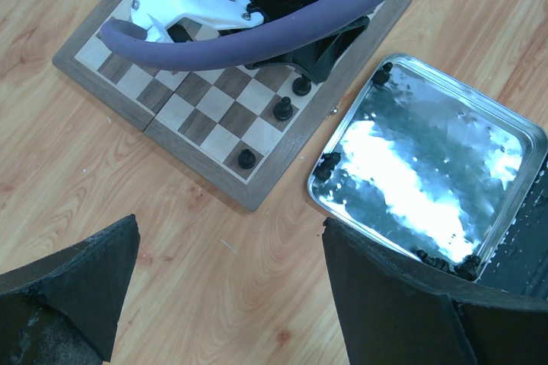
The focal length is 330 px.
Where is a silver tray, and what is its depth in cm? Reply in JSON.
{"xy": [439, 151], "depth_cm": 33.8}
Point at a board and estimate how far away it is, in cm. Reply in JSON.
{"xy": [202, 112], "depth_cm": 34.4}
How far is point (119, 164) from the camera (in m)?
0.370
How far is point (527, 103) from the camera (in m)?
0.344
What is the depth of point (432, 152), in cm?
33.9
